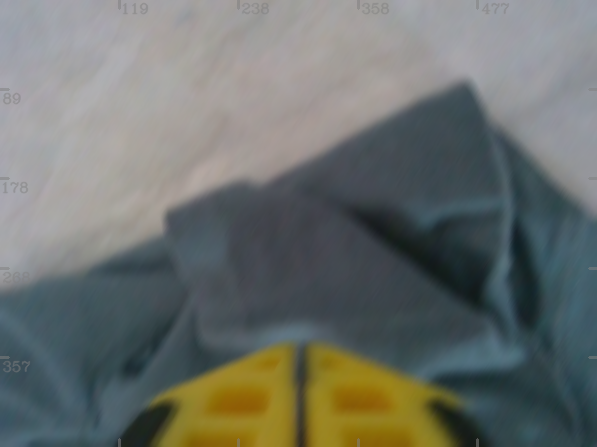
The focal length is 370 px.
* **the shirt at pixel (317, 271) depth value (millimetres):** 132
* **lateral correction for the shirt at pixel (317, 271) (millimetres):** right: 7
